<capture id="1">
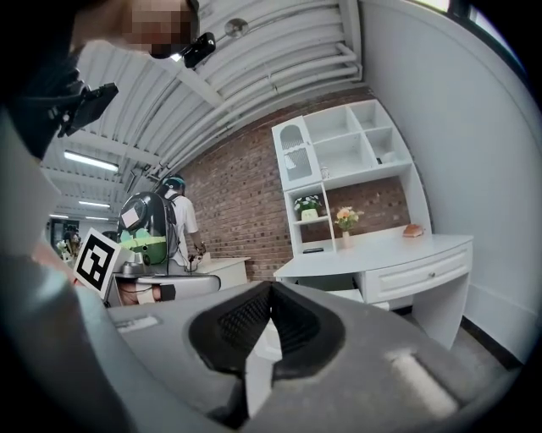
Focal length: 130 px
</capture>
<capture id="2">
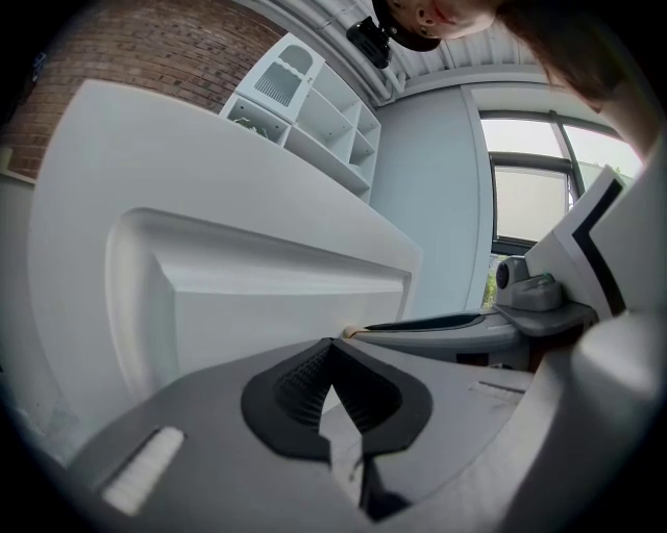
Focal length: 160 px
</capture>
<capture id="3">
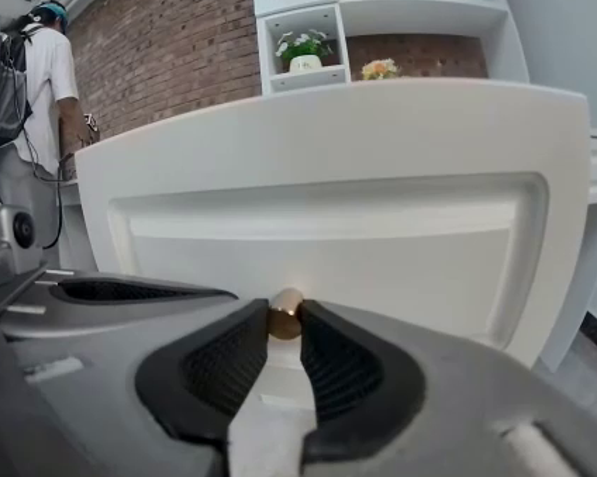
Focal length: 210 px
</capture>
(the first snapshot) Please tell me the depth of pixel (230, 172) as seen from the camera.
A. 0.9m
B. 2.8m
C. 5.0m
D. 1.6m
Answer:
D
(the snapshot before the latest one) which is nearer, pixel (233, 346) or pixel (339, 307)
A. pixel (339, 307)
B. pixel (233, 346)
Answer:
B
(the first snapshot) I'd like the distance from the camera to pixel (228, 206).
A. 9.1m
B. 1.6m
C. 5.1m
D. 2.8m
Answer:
B
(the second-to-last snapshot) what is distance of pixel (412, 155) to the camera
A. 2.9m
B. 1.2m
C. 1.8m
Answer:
B
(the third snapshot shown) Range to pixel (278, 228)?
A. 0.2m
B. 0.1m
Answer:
B
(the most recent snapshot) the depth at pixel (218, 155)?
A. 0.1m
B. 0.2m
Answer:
A
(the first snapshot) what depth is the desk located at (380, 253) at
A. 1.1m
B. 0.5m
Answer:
B
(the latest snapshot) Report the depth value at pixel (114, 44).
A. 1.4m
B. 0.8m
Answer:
B
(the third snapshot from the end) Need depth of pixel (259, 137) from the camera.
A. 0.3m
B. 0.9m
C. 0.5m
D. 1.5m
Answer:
D
